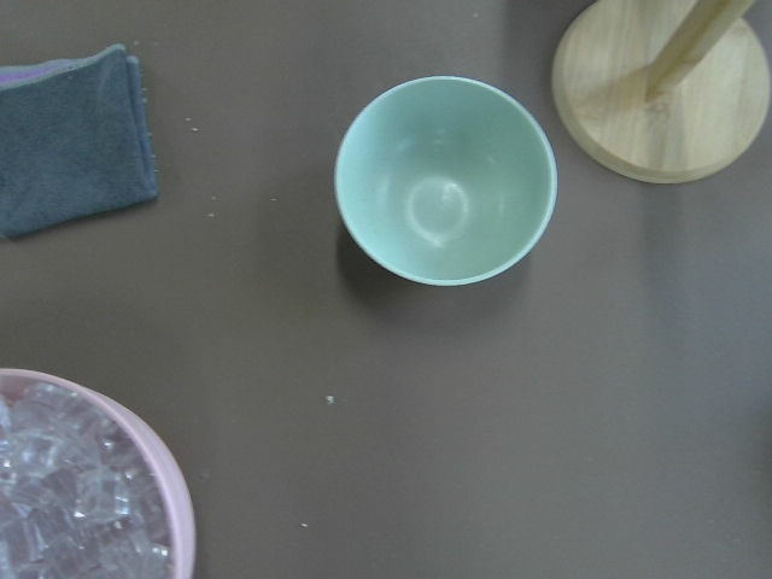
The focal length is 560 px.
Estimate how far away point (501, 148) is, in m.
0.37
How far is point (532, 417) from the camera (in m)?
0.37
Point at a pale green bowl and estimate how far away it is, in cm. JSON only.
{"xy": [446, 175], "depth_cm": 38.8}
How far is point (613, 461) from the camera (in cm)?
36.4
